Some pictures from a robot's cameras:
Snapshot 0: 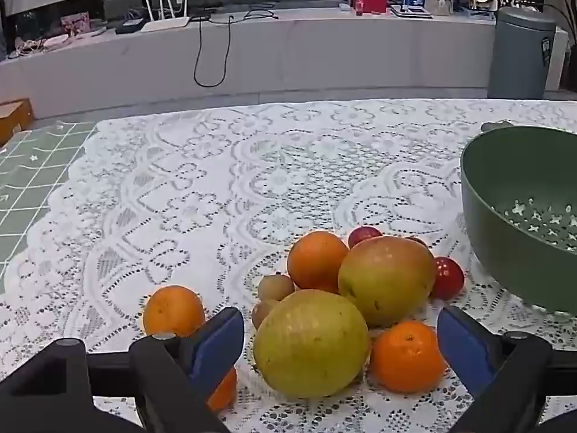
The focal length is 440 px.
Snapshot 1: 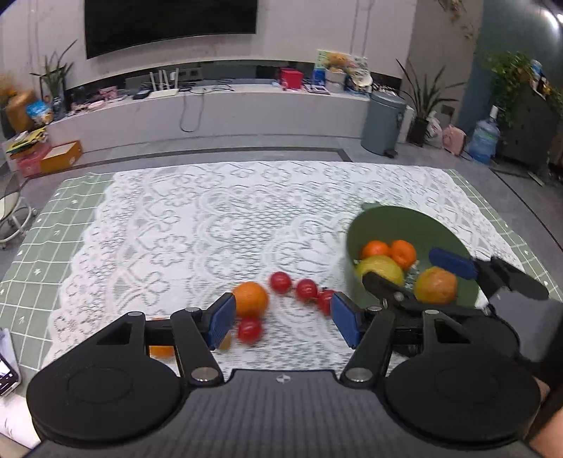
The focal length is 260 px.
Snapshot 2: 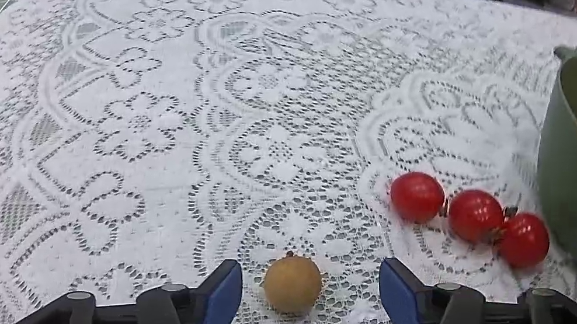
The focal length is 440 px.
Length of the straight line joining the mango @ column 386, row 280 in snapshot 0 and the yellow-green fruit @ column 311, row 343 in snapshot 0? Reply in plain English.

It comes to 70 mm.

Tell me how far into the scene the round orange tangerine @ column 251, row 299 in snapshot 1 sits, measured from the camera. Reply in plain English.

About 290 mm.

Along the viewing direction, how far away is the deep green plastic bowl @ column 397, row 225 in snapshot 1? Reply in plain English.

It's roughly 378 mm from the lens.

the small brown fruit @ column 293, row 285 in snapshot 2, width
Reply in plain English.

The small brown fruit @ column 293, row 285 in snapshot 2: about 27 mm.

